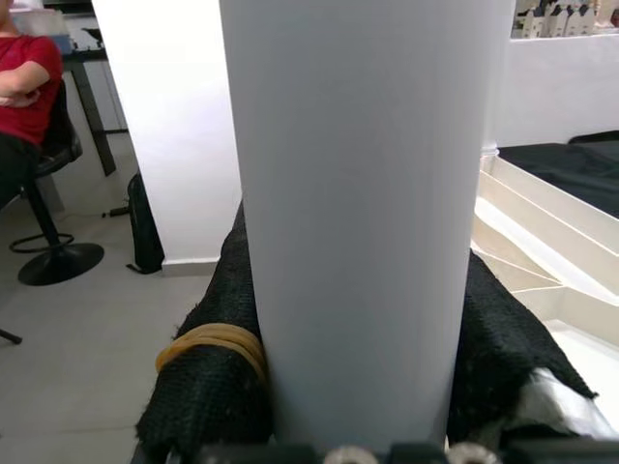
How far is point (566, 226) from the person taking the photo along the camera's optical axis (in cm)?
38.0

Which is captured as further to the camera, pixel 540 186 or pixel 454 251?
pixel 540 186

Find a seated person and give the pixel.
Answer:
(24,98)

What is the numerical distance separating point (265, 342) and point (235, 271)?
1.4 centimetres

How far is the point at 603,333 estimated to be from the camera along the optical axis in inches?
11.17

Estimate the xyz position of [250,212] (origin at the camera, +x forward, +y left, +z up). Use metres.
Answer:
(0.058, 0.008, 0.002)

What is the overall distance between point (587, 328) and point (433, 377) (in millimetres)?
301

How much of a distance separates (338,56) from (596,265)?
0.394 metres

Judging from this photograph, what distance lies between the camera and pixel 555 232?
0.391 meters

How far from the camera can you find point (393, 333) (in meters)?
0.055

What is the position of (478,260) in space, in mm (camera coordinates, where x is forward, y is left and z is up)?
(75, -33, -6)

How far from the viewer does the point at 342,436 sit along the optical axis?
0.202 feet

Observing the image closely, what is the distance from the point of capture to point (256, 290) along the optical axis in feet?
0.199

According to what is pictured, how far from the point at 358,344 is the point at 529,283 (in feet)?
1.018

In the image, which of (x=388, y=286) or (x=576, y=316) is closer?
(x=388, y=286)

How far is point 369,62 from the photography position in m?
0.052

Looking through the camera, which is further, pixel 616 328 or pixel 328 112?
pixel 616 328

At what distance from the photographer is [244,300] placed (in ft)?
0.211
